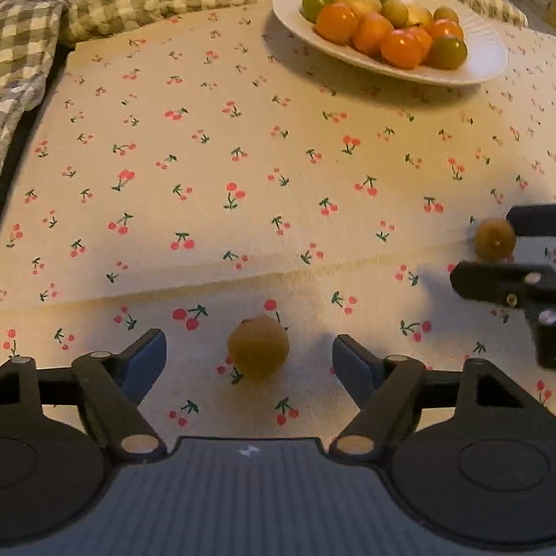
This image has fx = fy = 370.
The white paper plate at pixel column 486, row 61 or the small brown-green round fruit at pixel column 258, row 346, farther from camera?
the white paper plate

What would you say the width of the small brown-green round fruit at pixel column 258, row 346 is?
roughly 2.6 cm

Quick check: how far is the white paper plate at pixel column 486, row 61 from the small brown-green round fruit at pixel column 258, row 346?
roughly 29.1 cm

